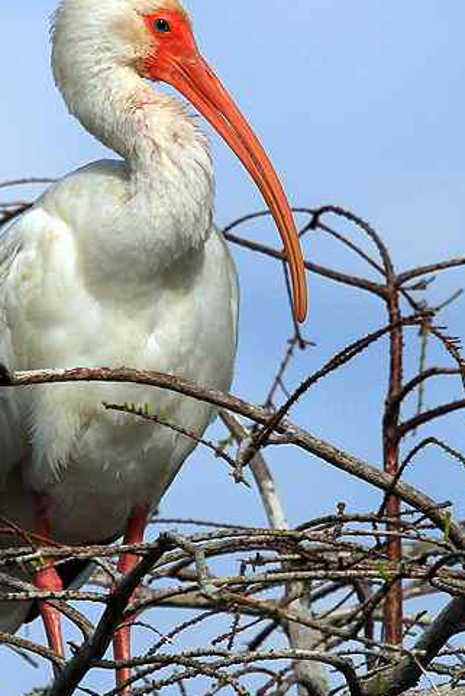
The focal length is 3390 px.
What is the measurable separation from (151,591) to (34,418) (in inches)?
87.0

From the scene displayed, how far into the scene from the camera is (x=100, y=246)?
1241 cm

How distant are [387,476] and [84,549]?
0.70m

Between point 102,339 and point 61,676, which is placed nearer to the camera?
point 61,676

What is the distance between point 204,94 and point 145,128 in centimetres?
100

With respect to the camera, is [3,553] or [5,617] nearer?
[3,553]

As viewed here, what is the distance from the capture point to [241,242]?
14.5 metres

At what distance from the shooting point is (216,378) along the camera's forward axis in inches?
515

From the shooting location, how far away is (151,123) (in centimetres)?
1292

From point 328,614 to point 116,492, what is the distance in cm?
96

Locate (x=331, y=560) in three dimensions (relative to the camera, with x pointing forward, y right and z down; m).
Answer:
(7.58, 0.22, 0.48)

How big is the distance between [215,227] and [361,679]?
5162mm

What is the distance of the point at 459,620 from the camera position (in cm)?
811

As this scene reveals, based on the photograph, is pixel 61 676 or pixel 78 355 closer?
pixel 61 676

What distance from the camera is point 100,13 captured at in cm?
1339

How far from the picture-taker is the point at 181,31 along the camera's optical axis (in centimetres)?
1371

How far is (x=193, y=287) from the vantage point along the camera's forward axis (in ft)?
42.0

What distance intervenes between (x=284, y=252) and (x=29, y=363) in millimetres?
1290

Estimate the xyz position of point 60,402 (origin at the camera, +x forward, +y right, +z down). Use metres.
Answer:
(12.55, -0.64, 0.20)

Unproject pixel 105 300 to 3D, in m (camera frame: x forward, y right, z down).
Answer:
(12.45, -0.47, -0.18)

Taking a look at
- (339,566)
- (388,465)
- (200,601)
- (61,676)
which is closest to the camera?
(339,566)

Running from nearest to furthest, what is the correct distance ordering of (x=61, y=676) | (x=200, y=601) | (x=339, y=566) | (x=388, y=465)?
(x=339, y=566), (x=61, y=676), (x=388, y=465), (x=200, y=601)

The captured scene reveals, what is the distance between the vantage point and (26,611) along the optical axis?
15.1 metres
